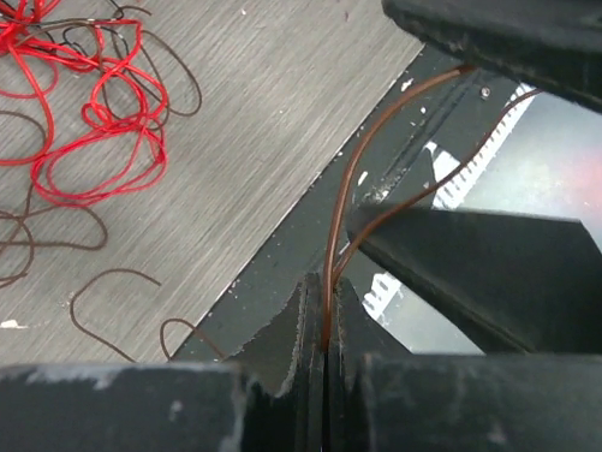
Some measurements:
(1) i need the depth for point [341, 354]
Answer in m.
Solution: Its depth is about 0.080 meters.
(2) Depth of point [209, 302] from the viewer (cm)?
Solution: The depth is 36.5 centimeters.
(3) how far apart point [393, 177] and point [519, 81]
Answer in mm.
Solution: Close to 340 millimeters.
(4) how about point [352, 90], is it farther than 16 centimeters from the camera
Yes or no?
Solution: Yes
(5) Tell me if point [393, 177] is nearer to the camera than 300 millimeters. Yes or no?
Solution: No
